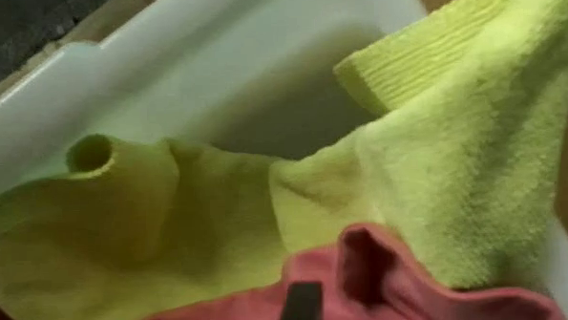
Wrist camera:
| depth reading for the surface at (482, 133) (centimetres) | 17 |
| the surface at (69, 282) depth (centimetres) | 29 |
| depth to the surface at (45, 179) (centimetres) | 26 |
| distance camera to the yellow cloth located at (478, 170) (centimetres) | 18 |
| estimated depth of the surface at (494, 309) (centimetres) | 20 |
